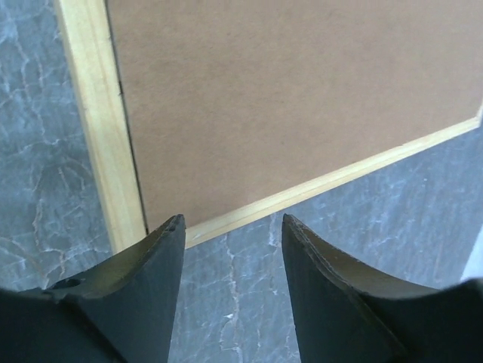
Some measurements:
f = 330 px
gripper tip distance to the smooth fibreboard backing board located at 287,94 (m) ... 0.084
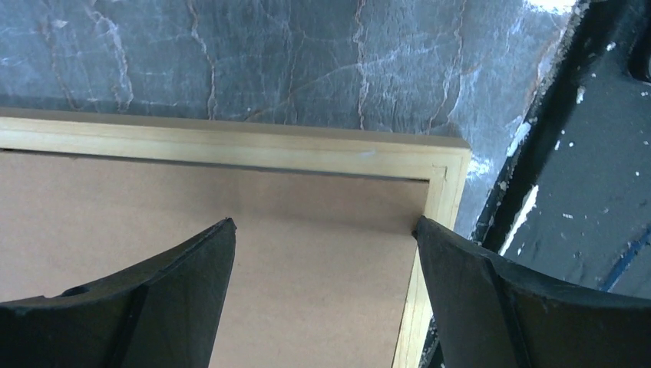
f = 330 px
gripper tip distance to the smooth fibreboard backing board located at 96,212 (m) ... 0.118
